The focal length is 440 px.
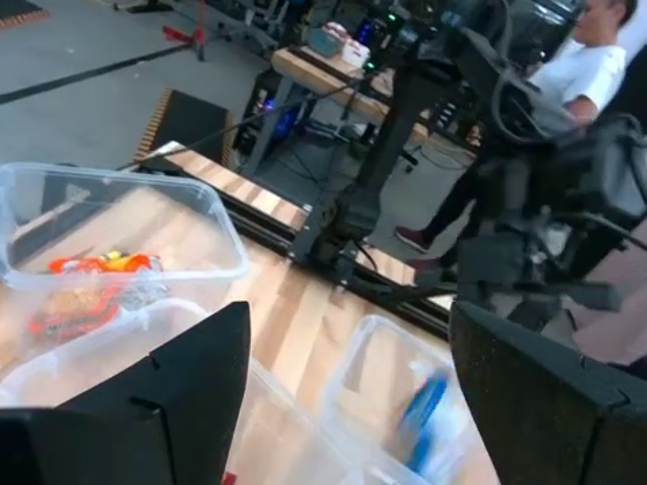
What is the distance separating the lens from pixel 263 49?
15.854 feet

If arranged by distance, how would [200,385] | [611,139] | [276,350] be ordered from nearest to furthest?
1. [200,385]
2. [611,139]
3. [276,350]

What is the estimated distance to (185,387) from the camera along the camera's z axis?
6.4 centimetres

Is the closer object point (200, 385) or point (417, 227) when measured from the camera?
point (200, 385)

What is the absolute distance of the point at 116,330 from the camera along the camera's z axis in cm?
37.1

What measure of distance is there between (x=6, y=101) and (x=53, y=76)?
515mm

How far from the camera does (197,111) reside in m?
3.02

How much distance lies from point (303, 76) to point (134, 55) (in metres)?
2.12

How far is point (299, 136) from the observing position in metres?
3.31

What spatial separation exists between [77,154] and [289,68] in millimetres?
1161

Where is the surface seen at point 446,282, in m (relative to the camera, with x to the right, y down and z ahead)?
(0.127, 0.041, 0.455)

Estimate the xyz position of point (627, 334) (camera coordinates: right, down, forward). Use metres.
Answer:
(1.768, 0.538, 2.566)

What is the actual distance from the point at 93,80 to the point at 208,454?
11.070 feet

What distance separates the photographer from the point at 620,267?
2742 millimetres

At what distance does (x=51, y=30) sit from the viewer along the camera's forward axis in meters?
3.21

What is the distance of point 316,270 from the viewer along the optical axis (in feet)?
2.68

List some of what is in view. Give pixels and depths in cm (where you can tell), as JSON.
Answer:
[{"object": "blue-and-white noodle packet", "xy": [427, 403], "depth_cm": 57.0}, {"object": "orange-and-white packets", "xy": [90, 282], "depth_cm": 40.6}, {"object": "person", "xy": [582, 54]}]

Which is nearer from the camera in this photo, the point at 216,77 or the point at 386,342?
the point at 386,342
